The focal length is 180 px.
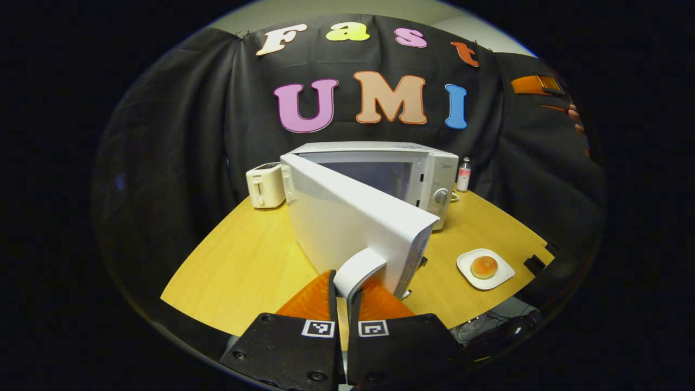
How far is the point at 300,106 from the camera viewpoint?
66.9 centimetres

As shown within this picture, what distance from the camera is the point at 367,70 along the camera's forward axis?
579 millimetres

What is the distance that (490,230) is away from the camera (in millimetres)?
418

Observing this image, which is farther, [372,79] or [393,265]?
[372,79]

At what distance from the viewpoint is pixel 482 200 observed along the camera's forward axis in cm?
62.7

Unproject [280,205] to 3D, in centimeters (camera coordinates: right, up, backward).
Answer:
(-25.1, -2.4, -62.1)

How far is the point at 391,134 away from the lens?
71.8 centimetres

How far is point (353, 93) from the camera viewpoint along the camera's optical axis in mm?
636

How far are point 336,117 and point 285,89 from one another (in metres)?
0.304

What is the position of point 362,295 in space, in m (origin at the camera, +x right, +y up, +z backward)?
(0.010, -0.074, -0.101)

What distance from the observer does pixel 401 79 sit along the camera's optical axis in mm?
584

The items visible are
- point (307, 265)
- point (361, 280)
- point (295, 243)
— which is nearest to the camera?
point (361, 280)

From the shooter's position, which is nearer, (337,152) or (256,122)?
(337,152)

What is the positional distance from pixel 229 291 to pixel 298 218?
0.770ft

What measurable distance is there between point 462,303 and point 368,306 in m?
0.279

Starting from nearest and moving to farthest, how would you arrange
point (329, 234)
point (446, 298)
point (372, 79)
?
point (329, 234), point (446, 298), point (372, 79)

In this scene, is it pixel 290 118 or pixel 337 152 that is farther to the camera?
pixel 290 118

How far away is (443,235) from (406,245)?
41.6 cm

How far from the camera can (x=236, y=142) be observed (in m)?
0.690

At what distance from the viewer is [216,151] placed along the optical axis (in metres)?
0.631

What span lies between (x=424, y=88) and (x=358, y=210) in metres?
0.837

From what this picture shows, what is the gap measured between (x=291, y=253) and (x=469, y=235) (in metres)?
0.495

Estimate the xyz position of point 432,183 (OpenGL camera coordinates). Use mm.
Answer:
(202, 43, -376)
